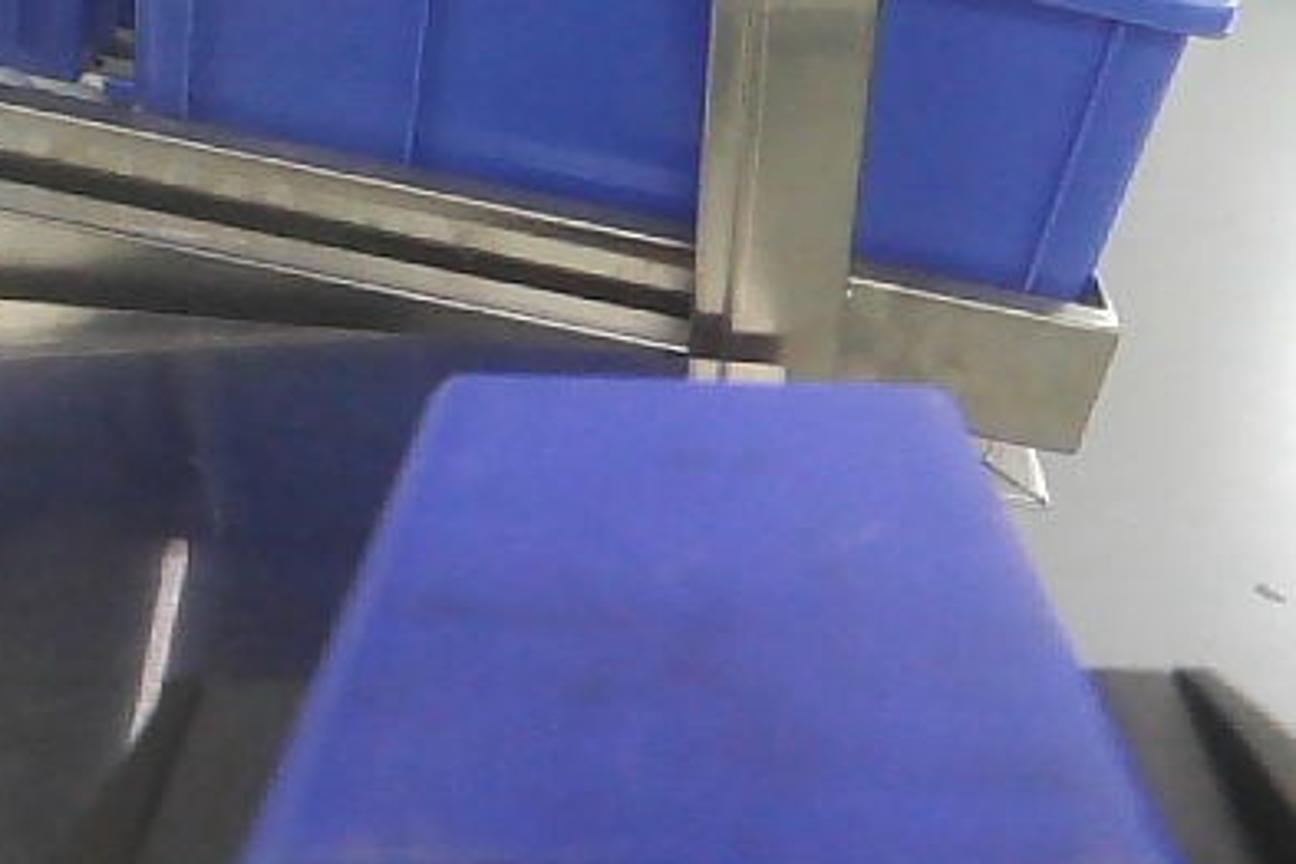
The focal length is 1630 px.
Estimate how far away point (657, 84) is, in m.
0.715
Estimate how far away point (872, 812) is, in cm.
7.4
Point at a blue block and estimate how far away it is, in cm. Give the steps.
Location: (707, 842)
Endpoints: (275, 783), (1136, 783)
Apparent span = 1136 - 275 = 861 px
True span ~ 4.0 cm
Depth = focal length * true span / apparent span = 1630 * 4.0 / 861 = 7.6 cm
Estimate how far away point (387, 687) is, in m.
0.083
